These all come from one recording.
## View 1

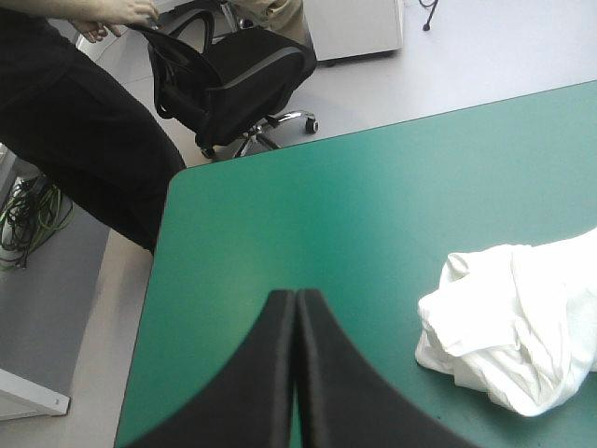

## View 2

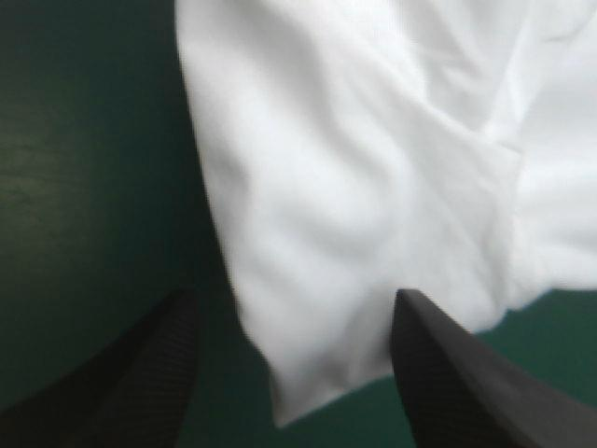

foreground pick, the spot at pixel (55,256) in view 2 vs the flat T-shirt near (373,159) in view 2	The flat T-shirt near (373,159) in view 2.
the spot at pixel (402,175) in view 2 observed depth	11.9cm.
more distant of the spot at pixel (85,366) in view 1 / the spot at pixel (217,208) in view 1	The spot at pixel (85,366) in view 1.
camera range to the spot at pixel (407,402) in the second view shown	10.8cm.
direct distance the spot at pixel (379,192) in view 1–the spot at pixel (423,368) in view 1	24.6cm.
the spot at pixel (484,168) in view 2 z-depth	12.1cm.
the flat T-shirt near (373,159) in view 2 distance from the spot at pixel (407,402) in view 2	5.9cm.
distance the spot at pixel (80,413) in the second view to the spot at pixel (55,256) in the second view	9.2cm.
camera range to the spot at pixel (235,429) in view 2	16.7cm.
